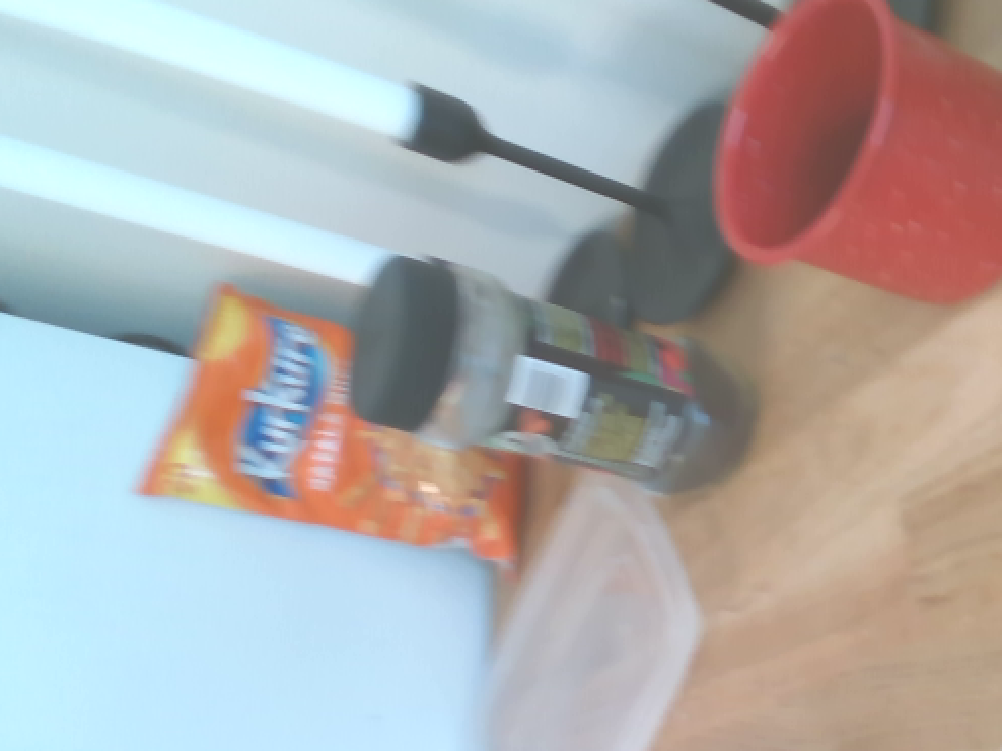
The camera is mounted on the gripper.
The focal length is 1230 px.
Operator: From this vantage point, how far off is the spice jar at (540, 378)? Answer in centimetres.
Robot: The spice jar at (540, 378) is at a depth of 46.0 cm.
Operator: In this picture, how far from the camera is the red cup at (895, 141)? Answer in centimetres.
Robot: The camera is separated from the red cup at (895, 141) by 35.5 cm.
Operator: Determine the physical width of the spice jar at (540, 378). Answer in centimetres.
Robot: A grasp on the spice jar at (540, 378) requires a jaw opening of about 5.7 cm.
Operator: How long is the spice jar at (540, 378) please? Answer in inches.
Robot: The estimated length of the spice jar at (540, 378) is 6.5 in.
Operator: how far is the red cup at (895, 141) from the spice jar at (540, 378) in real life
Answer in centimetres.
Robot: distance from the spice jar at (540, 378) to the red cup at (895, 141) is roughly 16.5 cm
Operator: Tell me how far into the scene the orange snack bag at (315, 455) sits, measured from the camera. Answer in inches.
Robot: The orange snack bag at (315, 455) has a depth from the camera of 26.6 in.
